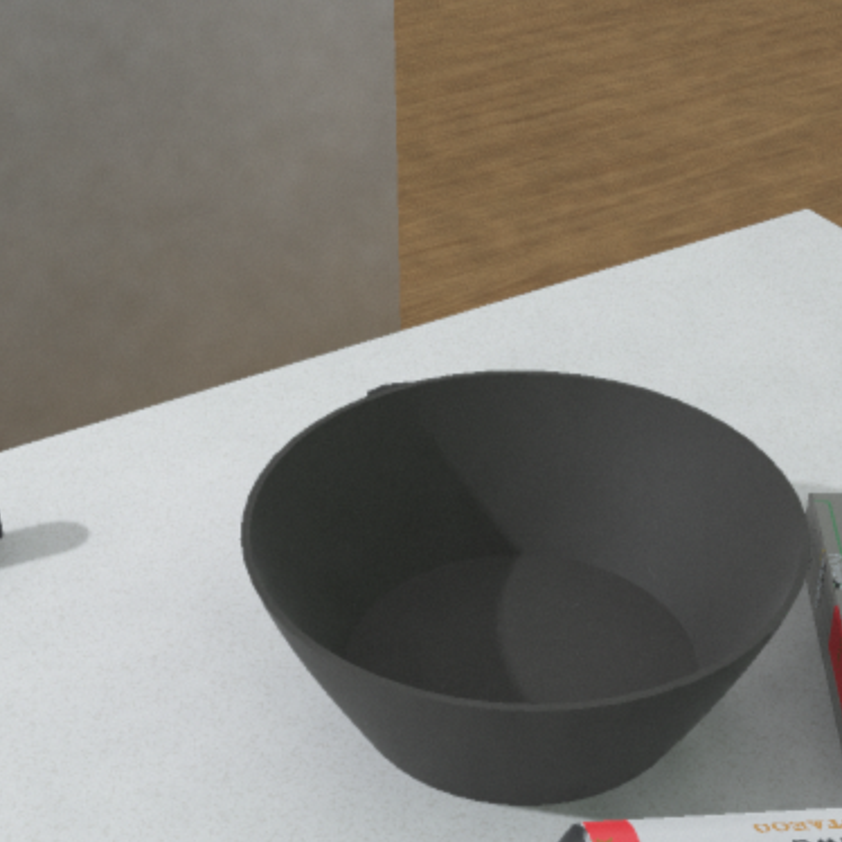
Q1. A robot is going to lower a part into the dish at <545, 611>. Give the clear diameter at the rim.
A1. about 13cm

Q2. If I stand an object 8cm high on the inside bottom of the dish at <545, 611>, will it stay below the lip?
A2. no

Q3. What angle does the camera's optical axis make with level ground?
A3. about 33 deg

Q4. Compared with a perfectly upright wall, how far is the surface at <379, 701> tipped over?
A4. about 21 deg

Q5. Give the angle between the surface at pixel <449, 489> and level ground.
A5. about 64 deg

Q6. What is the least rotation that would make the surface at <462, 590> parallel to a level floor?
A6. about 0 deg

